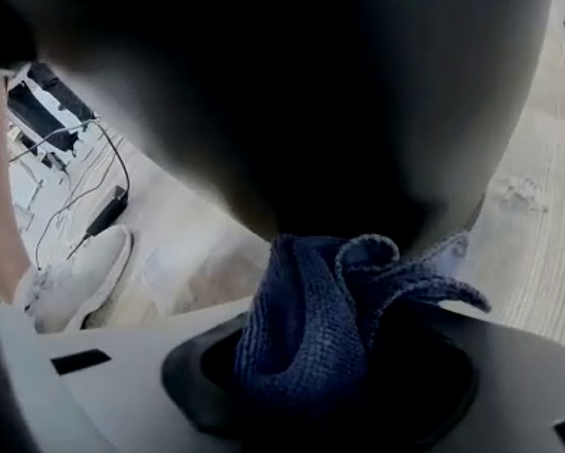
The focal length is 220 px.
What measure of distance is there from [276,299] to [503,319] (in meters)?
0.15

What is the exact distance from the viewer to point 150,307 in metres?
0.26

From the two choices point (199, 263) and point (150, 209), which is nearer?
point (199, 263)

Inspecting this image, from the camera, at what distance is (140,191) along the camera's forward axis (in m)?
0.41

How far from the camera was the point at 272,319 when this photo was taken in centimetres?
7.8

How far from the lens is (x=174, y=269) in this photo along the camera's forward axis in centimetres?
26.1

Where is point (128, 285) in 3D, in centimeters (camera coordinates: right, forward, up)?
(-22.7, 30.0, -9.2)

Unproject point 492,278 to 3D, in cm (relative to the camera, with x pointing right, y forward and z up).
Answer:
(14.1, 11.0, -4.3)

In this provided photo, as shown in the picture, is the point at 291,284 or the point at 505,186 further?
the point at 505,186

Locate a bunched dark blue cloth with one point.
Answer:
[328, 317]

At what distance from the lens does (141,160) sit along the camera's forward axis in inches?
18.92

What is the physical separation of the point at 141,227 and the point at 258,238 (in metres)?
0.24

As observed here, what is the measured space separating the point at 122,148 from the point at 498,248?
0.89 meters

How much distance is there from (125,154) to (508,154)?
0.82m

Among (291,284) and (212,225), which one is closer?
(291,284)

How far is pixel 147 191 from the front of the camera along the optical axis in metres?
0.39

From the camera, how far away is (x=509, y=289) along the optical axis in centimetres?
10.1

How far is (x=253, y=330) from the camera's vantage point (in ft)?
0.24
